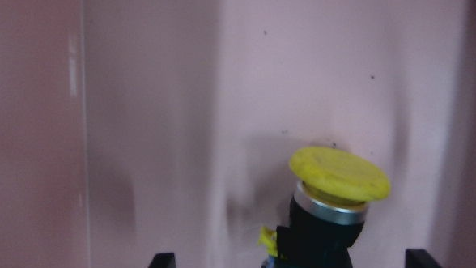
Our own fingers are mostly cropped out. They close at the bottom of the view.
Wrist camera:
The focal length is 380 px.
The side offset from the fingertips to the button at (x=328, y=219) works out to 0.013 metres to the right.
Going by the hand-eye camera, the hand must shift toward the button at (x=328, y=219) up.
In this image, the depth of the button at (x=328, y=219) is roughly 0.136 metres.
